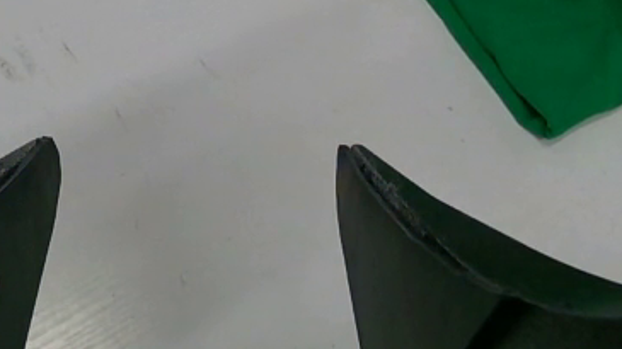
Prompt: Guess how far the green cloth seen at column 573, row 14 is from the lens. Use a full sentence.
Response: The green cloth seen at column 573, row 14 sits 18.5 inches from the camera.

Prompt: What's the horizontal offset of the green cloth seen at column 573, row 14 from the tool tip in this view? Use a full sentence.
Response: The left-right offset of the green cloth seen at column 573, row 14 with respect to the end effector is 9.9 inches right.

